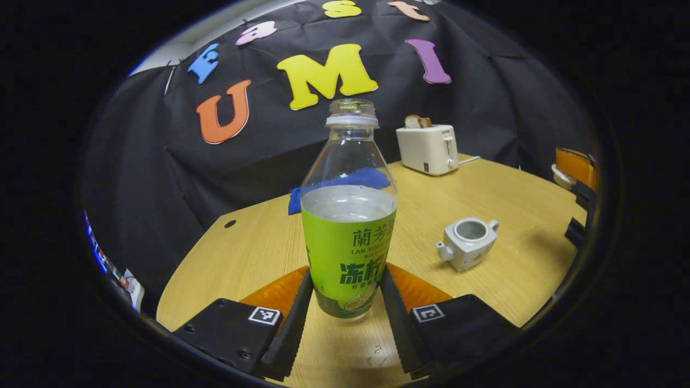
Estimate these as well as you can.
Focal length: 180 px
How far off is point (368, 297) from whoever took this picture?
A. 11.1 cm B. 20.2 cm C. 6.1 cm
A
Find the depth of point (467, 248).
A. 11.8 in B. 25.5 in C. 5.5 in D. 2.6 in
C
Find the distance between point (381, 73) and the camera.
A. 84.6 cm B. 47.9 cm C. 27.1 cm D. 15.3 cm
B
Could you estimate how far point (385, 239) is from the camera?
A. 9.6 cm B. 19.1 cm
A
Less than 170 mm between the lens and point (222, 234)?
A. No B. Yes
A
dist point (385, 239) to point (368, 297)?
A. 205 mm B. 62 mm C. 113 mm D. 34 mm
B
